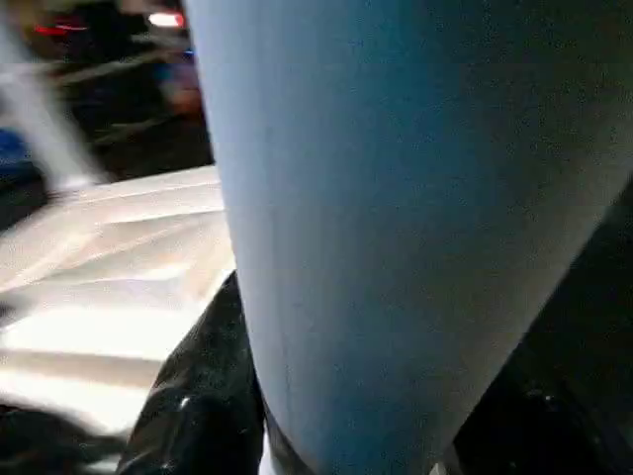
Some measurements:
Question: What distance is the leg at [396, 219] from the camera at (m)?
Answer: 0.043 m

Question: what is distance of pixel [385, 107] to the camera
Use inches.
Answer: 1.4 in

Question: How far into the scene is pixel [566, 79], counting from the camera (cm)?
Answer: 3.5 cm

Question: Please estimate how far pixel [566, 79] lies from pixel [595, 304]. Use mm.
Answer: 306 mm

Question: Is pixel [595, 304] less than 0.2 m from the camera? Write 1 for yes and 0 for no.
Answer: 0

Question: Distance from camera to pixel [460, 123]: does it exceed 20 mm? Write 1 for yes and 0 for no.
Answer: 1

